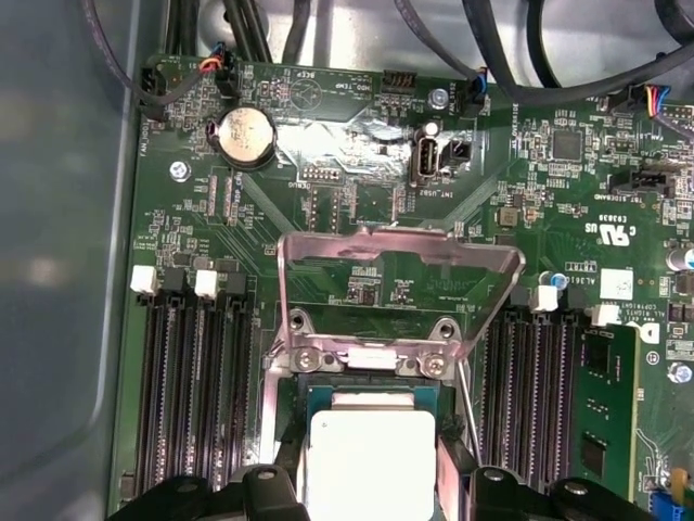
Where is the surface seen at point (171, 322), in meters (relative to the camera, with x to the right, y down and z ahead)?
(-0.062, 0.020, 0.154)

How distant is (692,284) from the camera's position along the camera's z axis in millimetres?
167

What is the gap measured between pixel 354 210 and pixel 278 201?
29 mm

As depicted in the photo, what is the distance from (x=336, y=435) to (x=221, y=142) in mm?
110

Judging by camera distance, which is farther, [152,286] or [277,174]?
[277,174]

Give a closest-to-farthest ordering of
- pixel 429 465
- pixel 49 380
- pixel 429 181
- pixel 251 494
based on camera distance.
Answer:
pixel 251 494, pixel 49 380, pixel 429 465, pixel 429 181

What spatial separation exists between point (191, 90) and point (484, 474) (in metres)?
0.16

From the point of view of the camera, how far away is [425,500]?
5.53 inches

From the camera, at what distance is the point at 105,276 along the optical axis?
5.80 inches

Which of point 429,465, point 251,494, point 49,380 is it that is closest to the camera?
point 251,494

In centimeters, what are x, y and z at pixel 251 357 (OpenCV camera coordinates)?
(-3.4, 3.3, 15.7)

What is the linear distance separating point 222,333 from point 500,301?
0.10 m

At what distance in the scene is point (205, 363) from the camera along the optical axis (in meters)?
0.15

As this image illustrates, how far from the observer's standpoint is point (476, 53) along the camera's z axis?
0.18m

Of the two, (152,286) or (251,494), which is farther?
(152,286)

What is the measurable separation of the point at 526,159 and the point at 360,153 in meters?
0.07

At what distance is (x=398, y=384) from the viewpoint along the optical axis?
0.15 meters

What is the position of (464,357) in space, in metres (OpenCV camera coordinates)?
(0.044, 0.034, 0.160)

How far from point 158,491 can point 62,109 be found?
0.10m

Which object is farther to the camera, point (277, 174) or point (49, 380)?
point (277, 174)

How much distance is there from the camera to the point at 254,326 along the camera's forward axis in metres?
0.16

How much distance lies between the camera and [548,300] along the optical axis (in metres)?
0.15

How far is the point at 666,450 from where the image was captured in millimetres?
165
